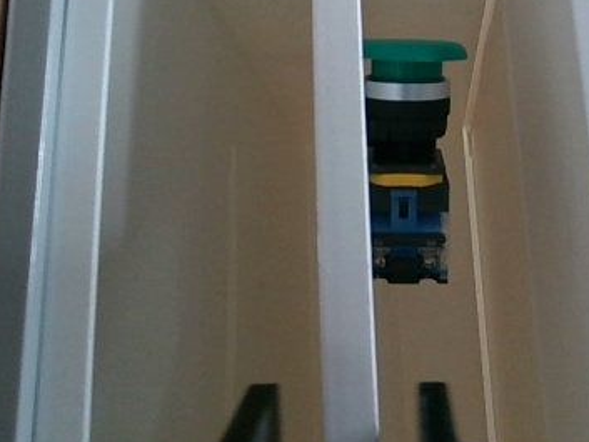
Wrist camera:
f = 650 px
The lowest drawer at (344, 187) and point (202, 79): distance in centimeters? 10.8
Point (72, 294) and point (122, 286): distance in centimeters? 1.6
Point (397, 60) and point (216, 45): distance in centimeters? 8.5
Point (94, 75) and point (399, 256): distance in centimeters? 10.1
